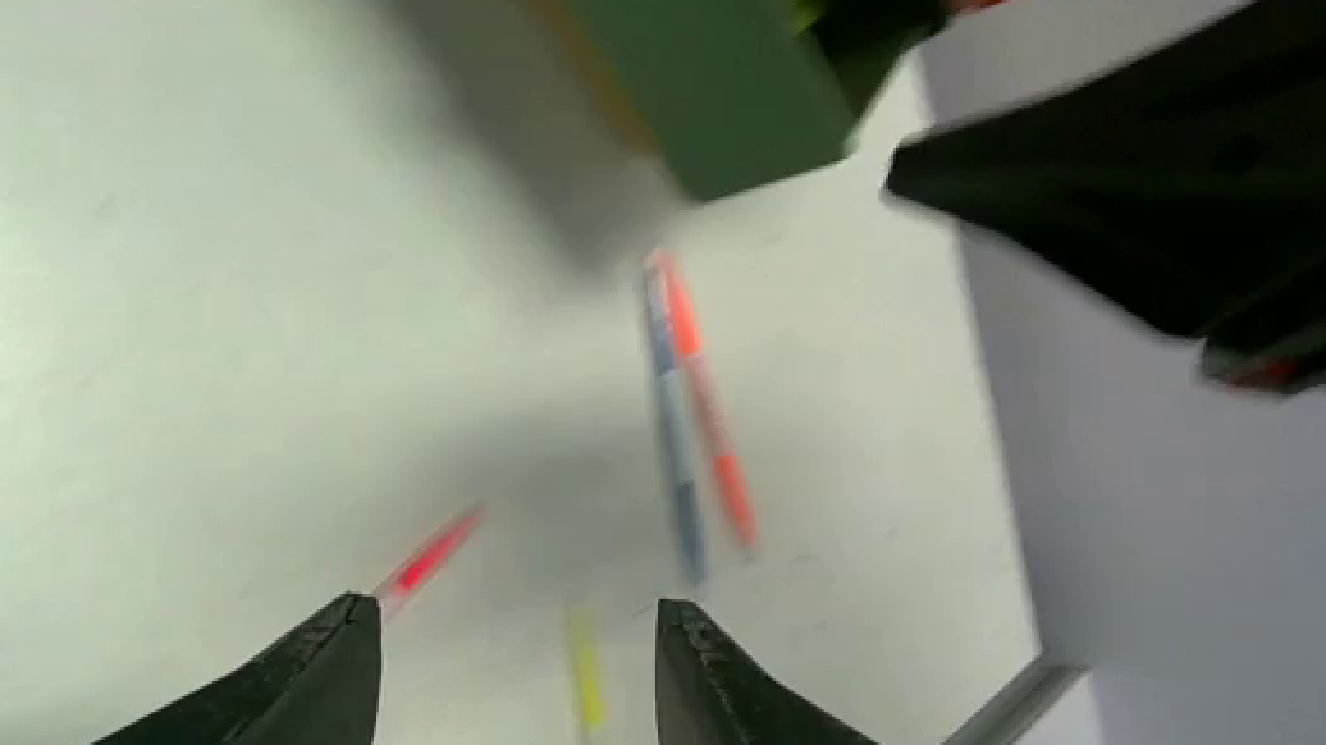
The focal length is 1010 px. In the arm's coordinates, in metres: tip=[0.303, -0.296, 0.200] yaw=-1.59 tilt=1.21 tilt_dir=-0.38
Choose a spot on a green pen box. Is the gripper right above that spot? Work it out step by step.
Green pen box: at (738, 21)
Spot straight below the gripper: (91, 650)
Offset right in the image ≈ 0.115 m
Offset up in the image ≈ 0.177 m
Image right, in the arm's axes = (cos(yaw), sin(yaw)) = (cos(-1.59), sin(-1.59)) = (-0.019, -1.000)
Image up, in the arm's axes = (-sin(yaw), cos(yaw)) = (1.000, -0.019)
Move = offset right × image right + offset up × image up = 0.115 × (-0.019, -1.000) + 0.177 × (1.000, -0.019) = (0.175, -0.118) m
Goal = tip + move = (0.303, -0.296) + (0.175, -0.118) = (0.478, -0.414) m
Length of the move = √(0.175² + (-0.118)²) = 0.211 m
Lined up (within 0.02 m)? 0.211 ≥ 0.02, so no
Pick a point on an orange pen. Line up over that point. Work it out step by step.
Orange pen: at (687, 341)
Spot straight below the gripper: (91, 650)
Offset right in the image ≈ 0.240 m
Offset up in the image ≈ 0.145 m
Image right, in the arm's axes = (cos(yaw), sin(yaw)) = (cos(-1.59), sin(-1.59)) = (-0.019, -1.000)
Image up, in the arm's axes = (-sin(yaw), cos(yaw)) = (1.000, -0.019)
Move = offset right × image right + offset up × image up = 0.240 × (-0.019, -1.000) + 0.145 × (1.000, -0.019) = (0.140, -0.243) m
Goal = tip + move = (0.303, -0.296) + (0.140, -0.243) = (0.443, -0.539) m
Length of the move = √(0.140² + (-0.243)²) = 0.280 m
Lined up before the move (within 0.02 m)? 0.280 ≥ 0.02, so no
